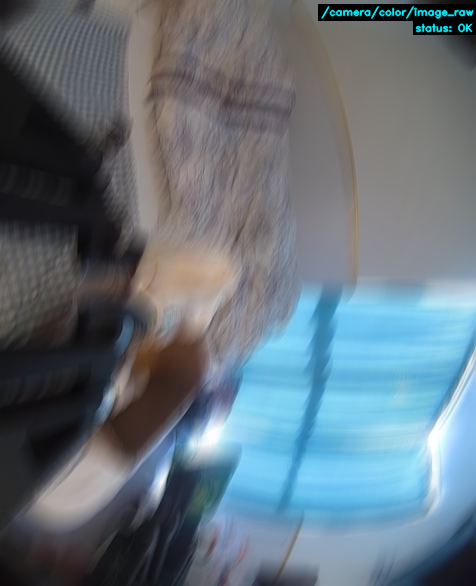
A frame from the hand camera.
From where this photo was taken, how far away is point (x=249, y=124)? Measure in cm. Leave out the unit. 77.8
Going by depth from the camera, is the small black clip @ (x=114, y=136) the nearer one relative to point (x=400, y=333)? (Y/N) Y
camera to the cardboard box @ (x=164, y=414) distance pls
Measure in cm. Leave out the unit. 37.2
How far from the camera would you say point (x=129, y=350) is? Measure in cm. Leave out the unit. 44.2
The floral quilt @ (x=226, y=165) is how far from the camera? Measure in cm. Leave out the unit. 73.4
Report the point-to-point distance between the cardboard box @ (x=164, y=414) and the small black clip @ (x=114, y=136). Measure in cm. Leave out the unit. 57.0
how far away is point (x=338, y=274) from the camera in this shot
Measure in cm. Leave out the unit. 122.3
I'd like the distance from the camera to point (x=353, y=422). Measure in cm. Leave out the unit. 152.8
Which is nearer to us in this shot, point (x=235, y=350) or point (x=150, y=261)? point (x=150, y=261)
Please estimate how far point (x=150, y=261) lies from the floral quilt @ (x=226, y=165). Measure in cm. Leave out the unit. 77.3
